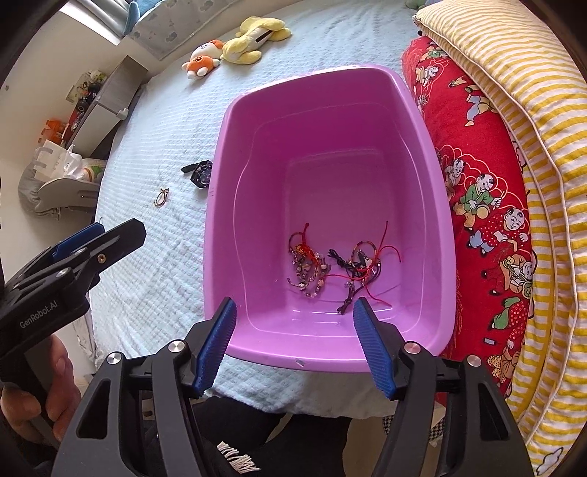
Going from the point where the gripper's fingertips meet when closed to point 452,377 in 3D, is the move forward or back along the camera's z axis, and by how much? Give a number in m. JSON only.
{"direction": "back", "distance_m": 0.067}

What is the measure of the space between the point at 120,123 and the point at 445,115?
1436 mm

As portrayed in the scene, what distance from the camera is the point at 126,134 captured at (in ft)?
2.54

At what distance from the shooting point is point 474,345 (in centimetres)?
15.0

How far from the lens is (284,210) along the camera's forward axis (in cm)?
41.4

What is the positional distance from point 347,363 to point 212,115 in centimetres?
68.0

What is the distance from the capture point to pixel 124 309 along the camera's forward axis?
56.4cm

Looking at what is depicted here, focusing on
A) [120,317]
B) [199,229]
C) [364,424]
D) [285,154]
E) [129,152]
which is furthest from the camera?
[129,152]

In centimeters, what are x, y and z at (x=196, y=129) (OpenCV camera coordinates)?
(-29.4, -36.1, 55.6)

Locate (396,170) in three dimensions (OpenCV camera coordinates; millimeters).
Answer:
(156, -125, 308)

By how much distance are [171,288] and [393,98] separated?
58.5 cm

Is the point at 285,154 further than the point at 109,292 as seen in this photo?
No

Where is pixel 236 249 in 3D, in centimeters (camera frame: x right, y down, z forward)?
(-7.5, -0.1, 28.2)

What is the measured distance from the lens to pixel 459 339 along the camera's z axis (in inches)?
6.67

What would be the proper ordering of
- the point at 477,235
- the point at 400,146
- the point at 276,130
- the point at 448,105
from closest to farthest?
the point at 477,235
the point at 448,105
the point at 400,146
the point at 276,130

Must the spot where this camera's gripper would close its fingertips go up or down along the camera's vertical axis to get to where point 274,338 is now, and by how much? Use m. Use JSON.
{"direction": "down", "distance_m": 0.063}

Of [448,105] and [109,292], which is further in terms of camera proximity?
[109,292]

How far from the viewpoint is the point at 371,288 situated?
13.70 inches

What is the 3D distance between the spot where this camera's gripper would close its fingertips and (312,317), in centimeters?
25.6

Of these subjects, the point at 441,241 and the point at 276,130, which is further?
the point at 276,130

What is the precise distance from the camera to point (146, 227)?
22.42 inches

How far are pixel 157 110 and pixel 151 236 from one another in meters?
0.60

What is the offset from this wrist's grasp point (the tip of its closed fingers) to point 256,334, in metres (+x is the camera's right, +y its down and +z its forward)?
(-0.047, 0.064, 0.125)

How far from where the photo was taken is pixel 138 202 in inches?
23.94

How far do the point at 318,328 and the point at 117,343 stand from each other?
2.409ft

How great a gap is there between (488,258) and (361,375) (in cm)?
27.5

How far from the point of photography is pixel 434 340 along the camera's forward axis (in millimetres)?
153
